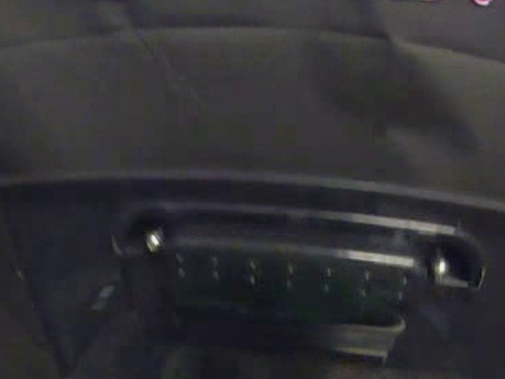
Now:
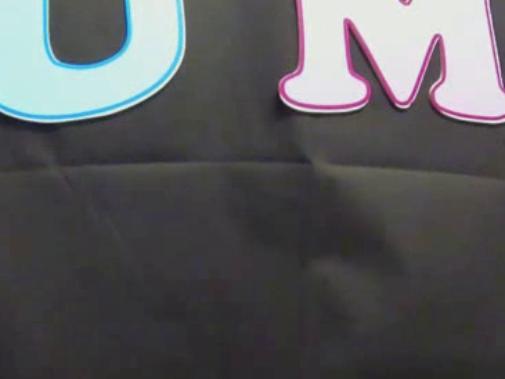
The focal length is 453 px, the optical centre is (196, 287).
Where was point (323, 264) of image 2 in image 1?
[397, 138]
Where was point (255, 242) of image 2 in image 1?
[332, 111]
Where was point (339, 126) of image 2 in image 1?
[419, 11]
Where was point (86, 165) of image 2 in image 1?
[164, 29]
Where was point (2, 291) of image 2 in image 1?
[74, 153]
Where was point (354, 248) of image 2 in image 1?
[428, 126]
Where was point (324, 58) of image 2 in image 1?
out of view
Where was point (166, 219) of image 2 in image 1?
[245, 83]
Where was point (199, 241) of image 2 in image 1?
[278, 106]
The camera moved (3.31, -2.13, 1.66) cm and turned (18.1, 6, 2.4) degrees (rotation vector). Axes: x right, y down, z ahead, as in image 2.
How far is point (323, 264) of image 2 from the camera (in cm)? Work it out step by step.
Match in image 1: (397, 138)
Lens distortion: too large to triangulate
Estimated depth: about 57.8 cm
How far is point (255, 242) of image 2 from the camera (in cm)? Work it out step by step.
Match in image 1: (332, 111)
Lens distortion: too large to triangulate
Estimated depth: about 57.4 cm
